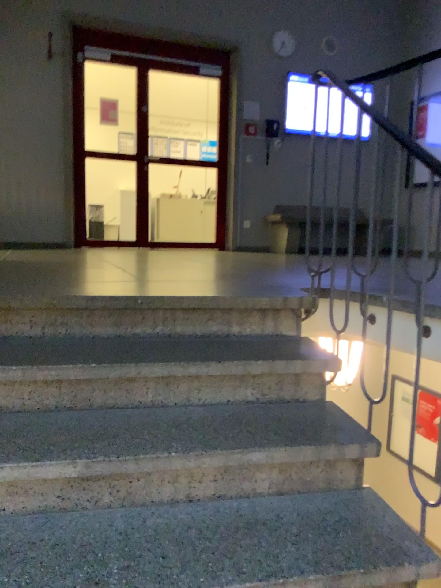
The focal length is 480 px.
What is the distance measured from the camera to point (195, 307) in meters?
1.88

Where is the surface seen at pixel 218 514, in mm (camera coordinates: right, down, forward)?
(-4, 614, 1301)

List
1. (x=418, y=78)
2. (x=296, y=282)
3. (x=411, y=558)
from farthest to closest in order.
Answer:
(x=296, y=282) > (x=418, y=78) > (x=411, y=558)

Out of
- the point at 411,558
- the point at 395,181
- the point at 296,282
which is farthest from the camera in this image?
the point at 296,282

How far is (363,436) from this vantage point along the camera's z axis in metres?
1.47

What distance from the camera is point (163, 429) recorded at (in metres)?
1.46

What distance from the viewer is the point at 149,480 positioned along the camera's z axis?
4.40 feet

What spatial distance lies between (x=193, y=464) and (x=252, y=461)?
0.17 m

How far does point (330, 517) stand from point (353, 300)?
0.88 meters

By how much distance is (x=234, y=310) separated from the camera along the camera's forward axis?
6.29ft

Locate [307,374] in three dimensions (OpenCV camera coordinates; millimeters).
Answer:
(307, 302, 1672)

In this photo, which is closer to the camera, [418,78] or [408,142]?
[408,142]

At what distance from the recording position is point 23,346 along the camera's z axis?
1624 mm

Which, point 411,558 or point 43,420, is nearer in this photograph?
point 411,558

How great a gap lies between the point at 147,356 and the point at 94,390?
205 millimetres

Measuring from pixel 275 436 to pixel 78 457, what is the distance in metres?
0.56

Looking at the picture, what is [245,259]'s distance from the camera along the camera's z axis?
3.36 m

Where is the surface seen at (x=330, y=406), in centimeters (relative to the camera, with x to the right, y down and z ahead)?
(38, 41, 165)

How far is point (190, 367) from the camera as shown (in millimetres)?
1598

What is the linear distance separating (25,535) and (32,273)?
1271 mm

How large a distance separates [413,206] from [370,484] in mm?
908

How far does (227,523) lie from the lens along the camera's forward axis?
4.14 feet

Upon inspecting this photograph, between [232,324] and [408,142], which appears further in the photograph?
[232,324]
